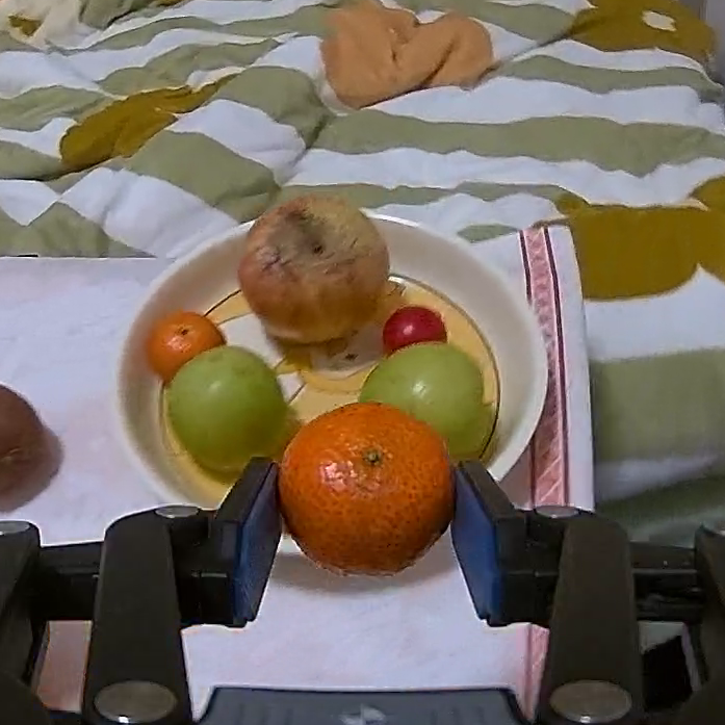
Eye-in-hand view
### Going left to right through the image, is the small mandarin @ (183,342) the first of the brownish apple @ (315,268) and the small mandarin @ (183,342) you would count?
yes

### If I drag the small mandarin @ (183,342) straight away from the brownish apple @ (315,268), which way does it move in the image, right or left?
left

